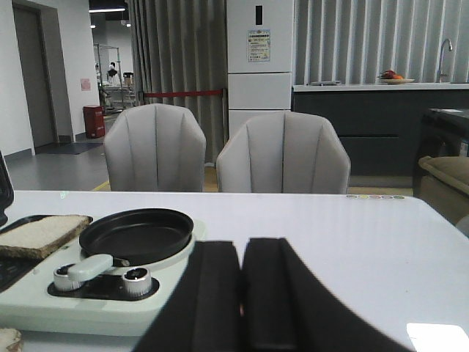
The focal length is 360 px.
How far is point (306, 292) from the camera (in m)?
0.083
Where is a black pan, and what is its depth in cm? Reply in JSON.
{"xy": [139, 236], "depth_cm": 56.8}
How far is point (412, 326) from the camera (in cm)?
44.1
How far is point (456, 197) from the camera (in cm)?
139.1
